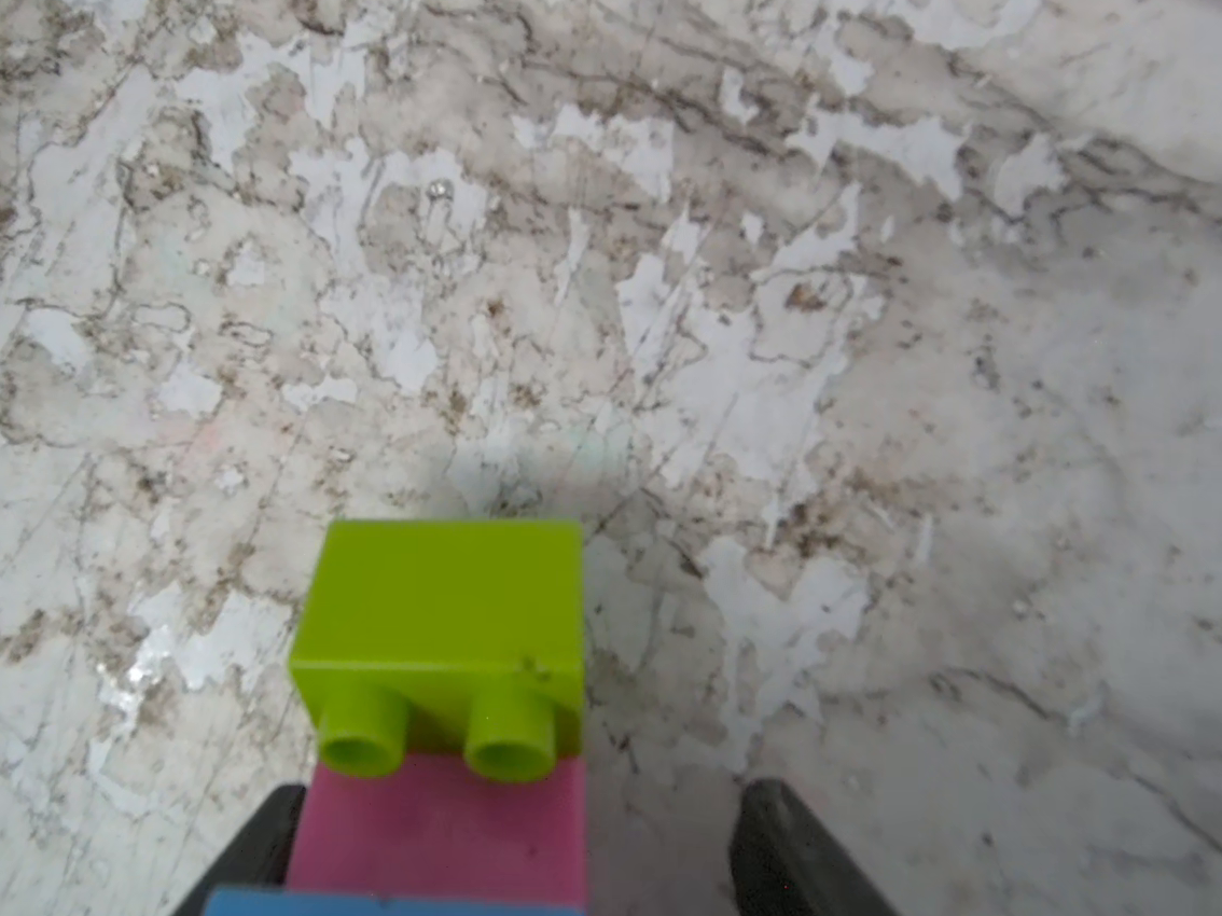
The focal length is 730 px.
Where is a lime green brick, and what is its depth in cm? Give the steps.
Location: (435, 658)
Opposite edges: (292, 650), (583, 650)
Span in the image = 583 - 292 = 291 px
Actual span ≈ 3.1 cm
Distance = focal length × actual span / span in the image = 730 × 3.1 / 291 = 7.8 cm
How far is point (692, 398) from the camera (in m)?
0.113
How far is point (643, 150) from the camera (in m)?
0.120
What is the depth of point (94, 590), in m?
0.118
